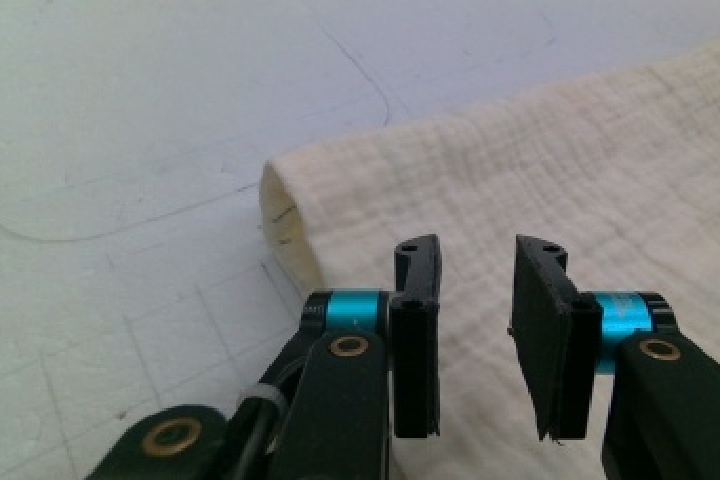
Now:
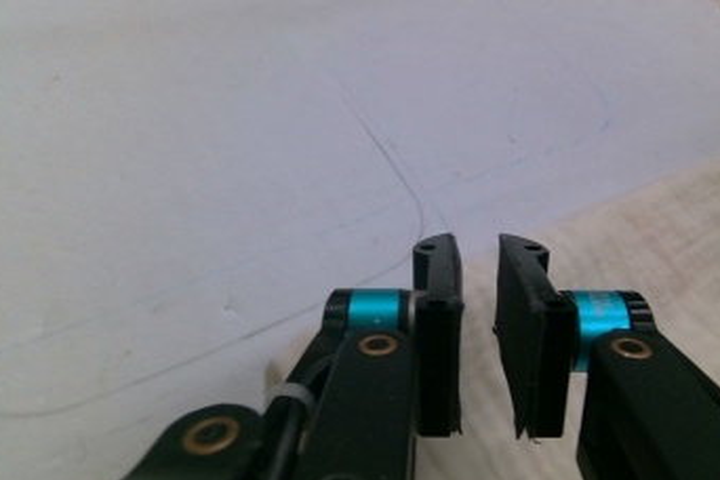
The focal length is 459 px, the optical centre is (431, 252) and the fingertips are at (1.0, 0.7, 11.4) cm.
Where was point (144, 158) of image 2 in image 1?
[139, 63]
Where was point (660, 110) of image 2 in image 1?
[601, 31]
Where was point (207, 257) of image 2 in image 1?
[202, 134]
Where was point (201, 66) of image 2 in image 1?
out of view
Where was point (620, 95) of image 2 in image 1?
[564, 20]
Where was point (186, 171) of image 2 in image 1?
[178, 72]
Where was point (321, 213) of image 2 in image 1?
[299, 103]
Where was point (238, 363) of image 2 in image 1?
[236, 208]
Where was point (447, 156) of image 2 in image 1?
[409, 63]
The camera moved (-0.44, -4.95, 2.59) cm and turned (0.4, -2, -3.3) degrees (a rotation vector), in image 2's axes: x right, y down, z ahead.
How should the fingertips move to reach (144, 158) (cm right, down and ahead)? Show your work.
In image 1: (139, 63)
Lens distortion: small
With the camera's turn undone = (139, 63) rotated by (-0.4, 2, 3.3) degrees = (173, 55)
Disparity in y = 55 - 158 = -103 px
Pixels from centre = 55 - 252 = -197 px
Depth = (focal length × move down - pixels from centre × move ahead) / disparity = (459 × (-4.95) - (-197) × 2.59) / (-103) = (-2272.05 - (-510.23)) / (-103) = -1761.82 / (-103) = 17.1 cm
Right of the camera = (x - centre x) × depth / focal length = (144 - 431) × 17.1 / 459 = -10.7 cm
Down from the camera = (y - centre y) × depth / focal length = (158 - 252) × 17.1 / 459 = -3.5 cm
From the fingertips = (right, down, depth) - fingertips = (-10.7, -3.5, 17.1) - (1.0, 0.7, 11.4) = (-11.7, -4.2, 5.7) cm
Between the fingers? no
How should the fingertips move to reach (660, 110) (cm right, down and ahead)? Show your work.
In image 1: (601, 31)
Lens distortion: small
With the camera's turn undone = (601, 31) rotated by (-0.4, 2, 3.3) degrees = (631, 43)
Disparity in y = 43 - 110 = -67 px
Pixels from centre = 43 - 252 = -209 px
Depth = (focal length × move down - pixels from centre × move ahead) / disparity = (459 × (-4.95) - (-209) × 2.59) / (-67) = (-2272.05 - (-541.31)) / (-67) = -1730.74 / (-67) = 25.8 cm
Right of the camera = (x - centre x) × depth / focal length = (660 - 431) × 25.8 / 459 = 12.9 cm
Down from the camera = (y - centre y) × depth / focal length = (110 - 252) × 25.8 / 459 = -8.0 cm
From the fingertips = (right, down, depth) - fingertips = (12.9, -8.0, 25.8) - (1.0, 0.7, 11.4) = (11.9, -8.7, 14.4) cm
Between the fingers? no
